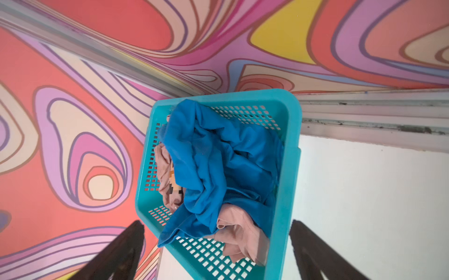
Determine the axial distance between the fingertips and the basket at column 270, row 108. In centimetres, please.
13.9 centimetres.
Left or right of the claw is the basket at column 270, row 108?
Right.
